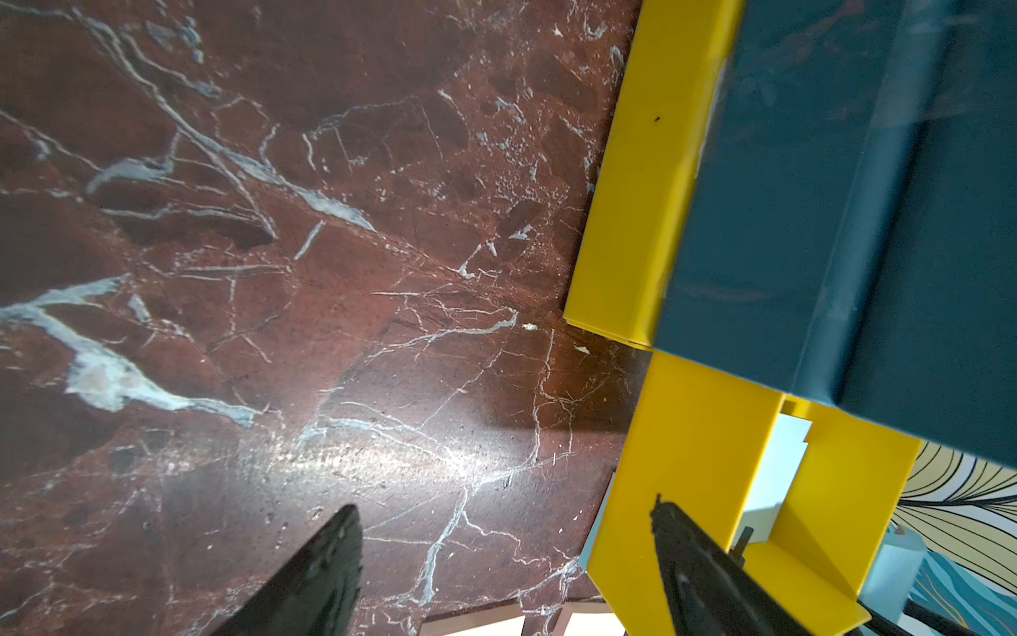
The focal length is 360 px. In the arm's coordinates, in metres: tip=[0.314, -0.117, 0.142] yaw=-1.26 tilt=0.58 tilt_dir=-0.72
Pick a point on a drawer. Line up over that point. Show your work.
Drawer: pixel (824, 219)
Where the gripper would land: (399, 375)
Gap right in the image ≈ 0.117 m
Gap up in the image ≈ 0.075 m
Image right, in the arm's axes = (cos(yaw), sin(yaw)) = (cos(-1.26), sin(-1.26)) = (0.306, -0.952)
Image up, in the arm's axes = (-sin(yaw), cos(yaw)) = (0.952, 0.306)
Move = gap right × image right + gap up × image up = 0.117 × (0.306, -0.952) + 0.075 × (0.952, 0.306) = (0.107, -0.088) m
Goal = tip + move = (0.314, -0.117) + (0.107, -0.088) = (0.421, -0.205) m
Distance to move = √(0.107² + (-0.088)²) = 0.139 m
Already lined up (within 0.02 m)? 0.139 ≥ 0.02, so no
